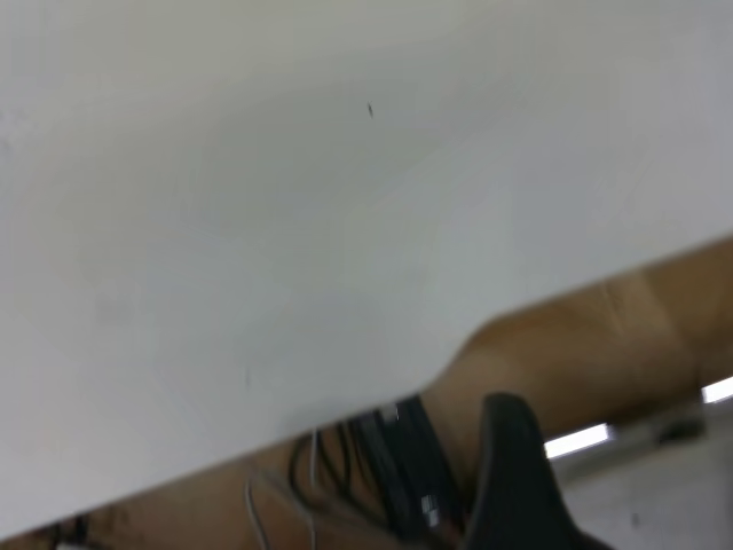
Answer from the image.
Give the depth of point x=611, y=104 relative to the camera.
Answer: 411 millimeters or so.
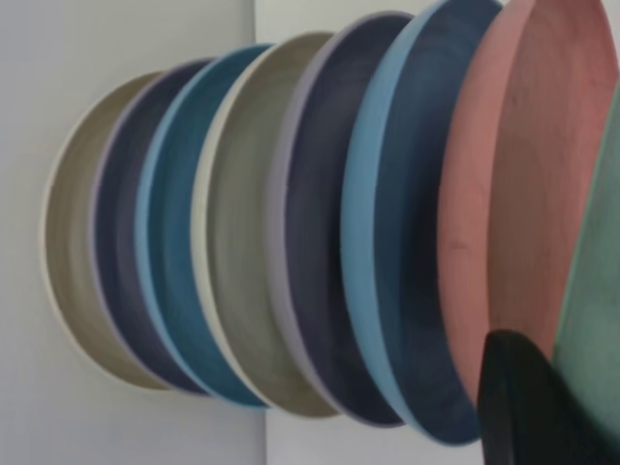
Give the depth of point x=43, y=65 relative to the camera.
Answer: 381 millimeters or so.
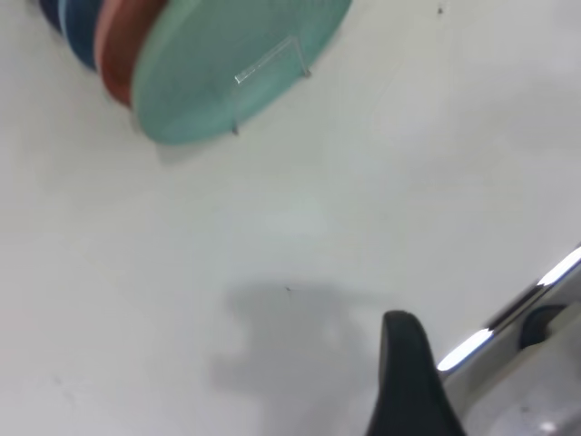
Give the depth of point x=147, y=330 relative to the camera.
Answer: 493 millimeters or so.
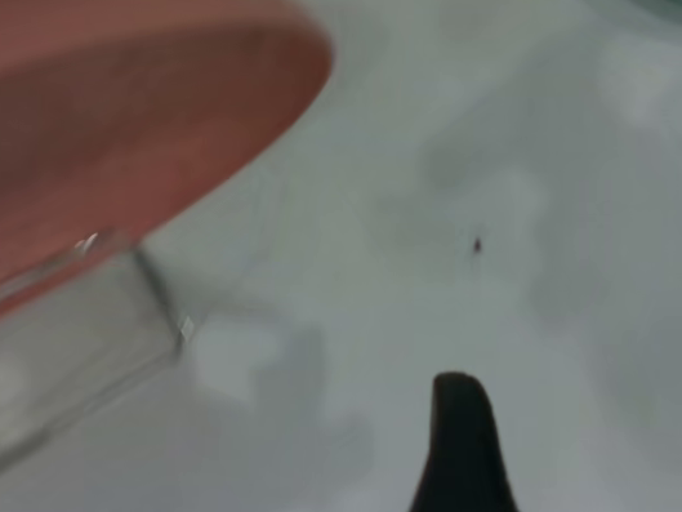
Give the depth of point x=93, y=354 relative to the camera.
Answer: 306 millimeters or so.
